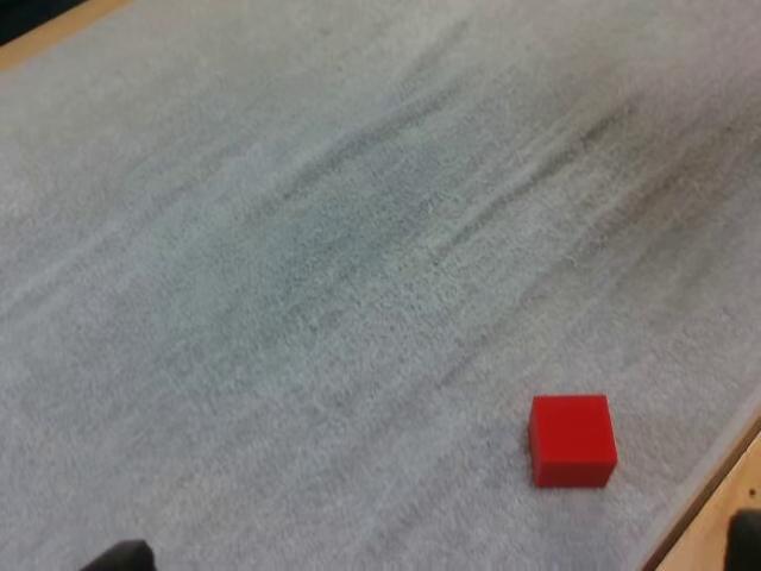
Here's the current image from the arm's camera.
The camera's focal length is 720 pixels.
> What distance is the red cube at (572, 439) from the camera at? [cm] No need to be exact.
approximately 37 cm
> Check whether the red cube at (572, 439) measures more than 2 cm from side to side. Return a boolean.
true
